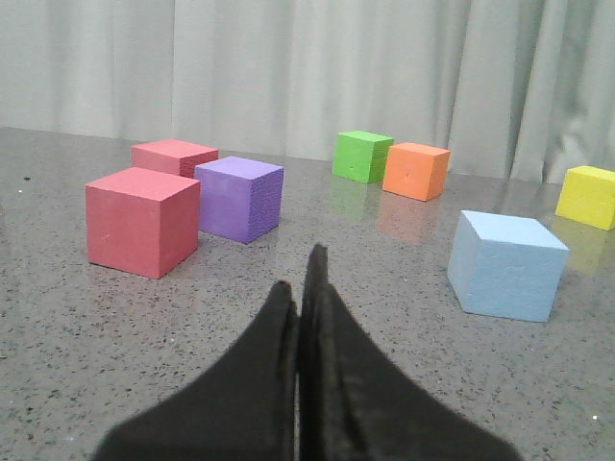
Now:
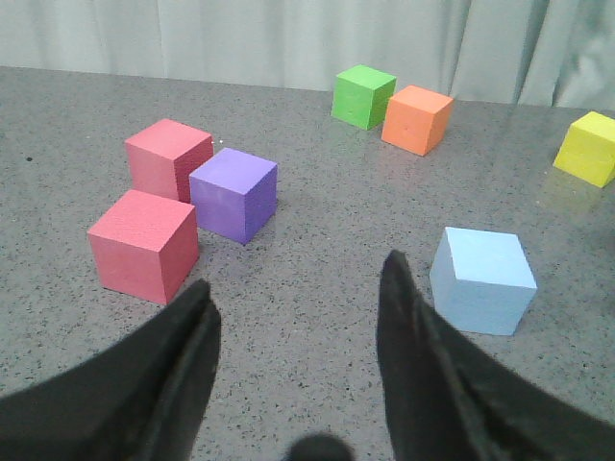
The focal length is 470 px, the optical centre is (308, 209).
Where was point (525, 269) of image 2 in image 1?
[553, 239]
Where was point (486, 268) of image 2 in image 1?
[511, 234]
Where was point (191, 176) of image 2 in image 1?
[197, 167]
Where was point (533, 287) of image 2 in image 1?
[565, 249]
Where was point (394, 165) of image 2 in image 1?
[397, 205]
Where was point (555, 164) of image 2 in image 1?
[558, 212]
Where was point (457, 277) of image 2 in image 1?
[482, 237]
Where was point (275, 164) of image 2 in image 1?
[281, 168]
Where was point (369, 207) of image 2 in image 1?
[376, 228]
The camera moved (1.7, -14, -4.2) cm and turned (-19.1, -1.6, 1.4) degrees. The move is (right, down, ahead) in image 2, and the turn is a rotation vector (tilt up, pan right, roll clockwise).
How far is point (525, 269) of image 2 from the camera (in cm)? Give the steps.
Match in image 1: (553, 239)
Lens distortion: small
With the camera's turn undone = (553, 239) rotated by (19.1, 1.6, -1.4) degrees = (578, 72)
Shift in y = 72 - 269 = -197 px
Pixels from centre = 72 - 209 = -137 px
Depth = (focal length * move down - pixels from centre * move ahead) / shift = (470 * (-14) - (-137) * (-4.2)) / (-197) = (-6580 - 575.4) / (-197) = -7155.4 / (-197) = 36.3 cm
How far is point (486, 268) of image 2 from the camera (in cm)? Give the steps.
Match in image 1: (511, 234)
Lens distortion: small
With the camera's turn undone = (511, 234) rotated by (19.1, 1.6, -1.4) degrees = (534, 67)
Shift in y = 67 - 268 = -201 px
Pixels from centre = 67 - 209 = -142 px
Depth = (focal length * move down - pixels from centre * move ahead) / shift = (470 * (-14) - (-142) * (-4.2)) / (-201) = (-6580 - 596.4) / (-201) = -7176.4 / (-201) = 35.7 cm
